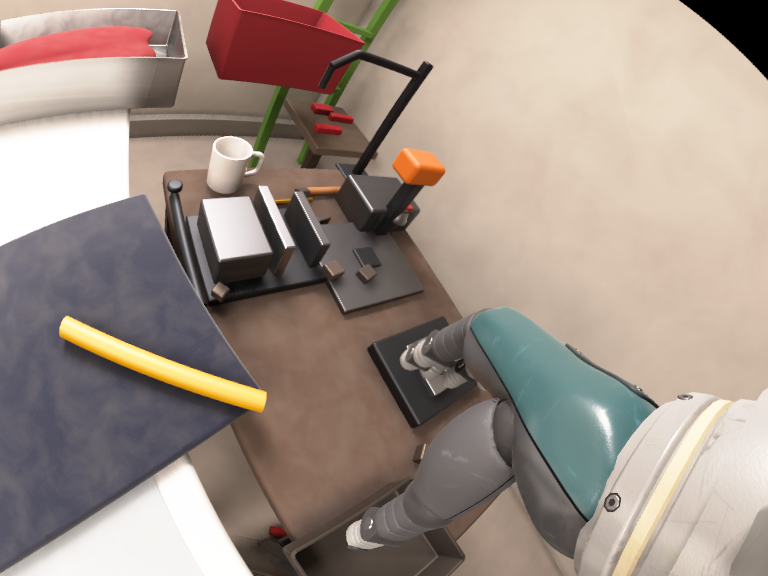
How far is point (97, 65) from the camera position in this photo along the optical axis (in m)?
0.375

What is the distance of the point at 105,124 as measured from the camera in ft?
1.496

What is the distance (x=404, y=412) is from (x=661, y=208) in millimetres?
1002

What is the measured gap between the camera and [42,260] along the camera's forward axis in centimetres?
27.4

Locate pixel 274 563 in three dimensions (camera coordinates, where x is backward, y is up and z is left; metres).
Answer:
(-0.761, -0.868, 0.345)

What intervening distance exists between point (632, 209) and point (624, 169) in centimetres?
13.5

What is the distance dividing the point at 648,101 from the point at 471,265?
3.167 ft

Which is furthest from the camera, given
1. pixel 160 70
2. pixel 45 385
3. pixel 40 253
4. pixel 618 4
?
pixel 618 4

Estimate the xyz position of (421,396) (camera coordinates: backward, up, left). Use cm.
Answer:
(-53.7, -18.2, -6.3)

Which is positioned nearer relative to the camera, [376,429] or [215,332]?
[215,332]

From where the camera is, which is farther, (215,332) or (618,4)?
(618,4)

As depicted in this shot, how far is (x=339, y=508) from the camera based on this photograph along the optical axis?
389 mm

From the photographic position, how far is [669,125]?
2.280ft

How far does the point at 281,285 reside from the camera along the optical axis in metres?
0.532

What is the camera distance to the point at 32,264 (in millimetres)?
262

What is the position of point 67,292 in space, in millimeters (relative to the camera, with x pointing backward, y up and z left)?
(-282, -6, 392)

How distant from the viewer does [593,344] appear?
1039mm

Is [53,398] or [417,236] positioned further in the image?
[417,236]

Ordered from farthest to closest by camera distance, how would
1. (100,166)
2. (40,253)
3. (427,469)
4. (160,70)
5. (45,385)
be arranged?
(160,70)
(100,166)
(40,253)
(45,385)
(427,469)

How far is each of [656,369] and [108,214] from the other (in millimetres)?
1491

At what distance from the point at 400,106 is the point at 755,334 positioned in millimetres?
1282

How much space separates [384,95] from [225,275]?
1.481 metres

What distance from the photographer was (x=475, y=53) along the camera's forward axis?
113.2cm
